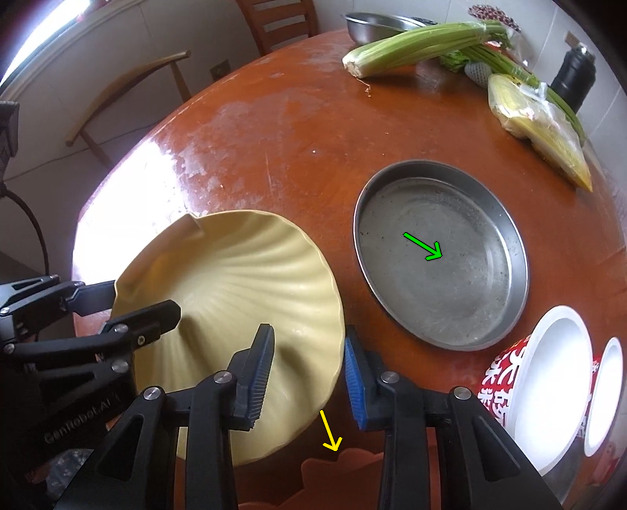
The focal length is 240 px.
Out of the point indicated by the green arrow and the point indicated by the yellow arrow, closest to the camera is the point indicated by the yellow arrow.
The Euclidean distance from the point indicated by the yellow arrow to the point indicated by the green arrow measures 14.1 cm.
